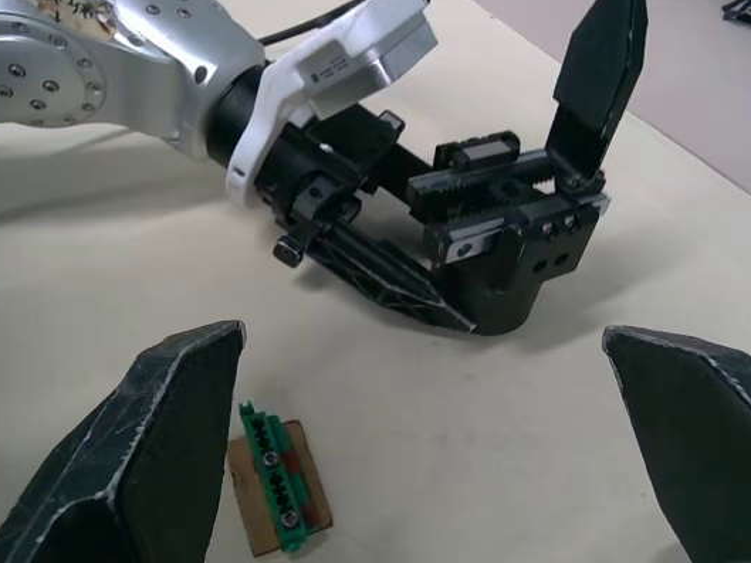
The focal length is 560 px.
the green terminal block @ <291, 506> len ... 5 centimeters
